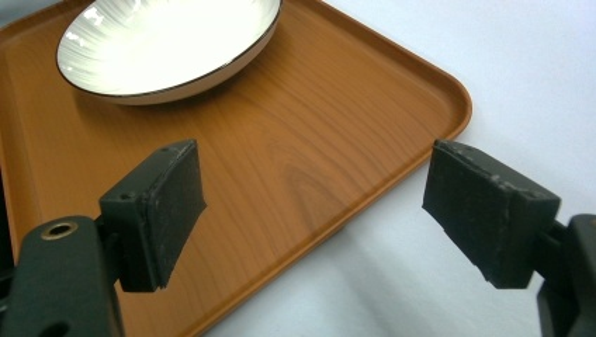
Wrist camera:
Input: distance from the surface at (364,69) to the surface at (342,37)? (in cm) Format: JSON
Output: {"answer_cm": 4.3}
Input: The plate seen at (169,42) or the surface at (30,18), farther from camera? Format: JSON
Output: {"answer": "surface at (30,18)"}
